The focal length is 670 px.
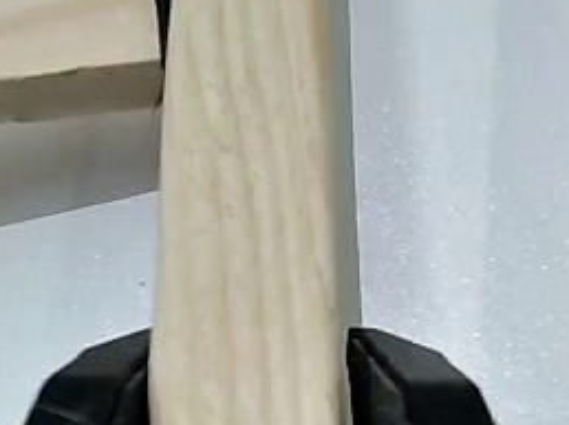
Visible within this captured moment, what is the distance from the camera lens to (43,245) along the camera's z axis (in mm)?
122

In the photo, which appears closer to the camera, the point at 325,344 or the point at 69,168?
the point at 325,344

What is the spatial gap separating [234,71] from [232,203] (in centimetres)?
2.1

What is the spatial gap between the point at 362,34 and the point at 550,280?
56mm

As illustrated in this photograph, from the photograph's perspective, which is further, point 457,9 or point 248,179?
point 457,9

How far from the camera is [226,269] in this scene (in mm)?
84

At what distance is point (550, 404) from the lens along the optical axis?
0.322 ft

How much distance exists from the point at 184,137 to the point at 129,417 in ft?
0.13

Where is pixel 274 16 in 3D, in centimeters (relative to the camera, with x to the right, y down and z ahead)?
(-0.2, -2.9, 10.4)

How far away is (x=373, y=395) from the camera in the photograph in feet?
0.25

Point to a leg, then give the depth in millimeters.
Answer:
(252, 58), 100 millimeters

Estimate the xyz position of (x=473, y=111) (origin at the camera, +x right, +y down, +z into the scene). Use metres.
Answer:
(0.032, -0.017, 0.118)

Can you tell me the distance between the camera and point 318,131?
0.311 ft

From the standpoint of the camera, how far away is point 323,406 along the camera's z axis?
75mm

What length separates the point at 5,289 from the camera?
0.12m

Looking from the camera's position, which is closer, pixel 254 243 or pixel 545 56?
pixel 254 243

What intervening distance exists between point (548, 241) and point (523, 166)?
0.01m

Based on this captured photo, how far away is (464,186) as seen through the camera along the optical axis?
0.11 metres
